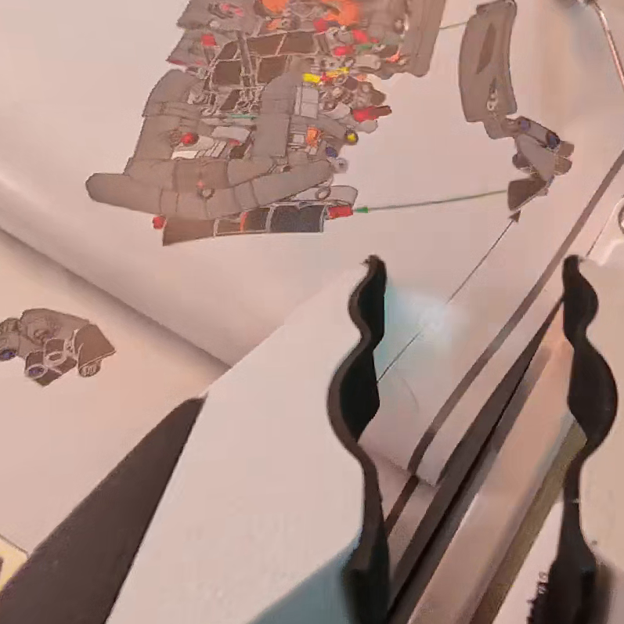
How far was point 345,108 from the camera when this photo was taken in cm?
17.8

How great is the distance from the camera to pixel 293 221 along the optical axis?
164mm

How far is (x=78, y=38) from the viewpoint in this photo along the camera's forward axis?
203 mm

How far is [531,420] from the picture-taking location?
0.445 ft

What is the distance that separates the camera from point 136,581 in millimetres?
74
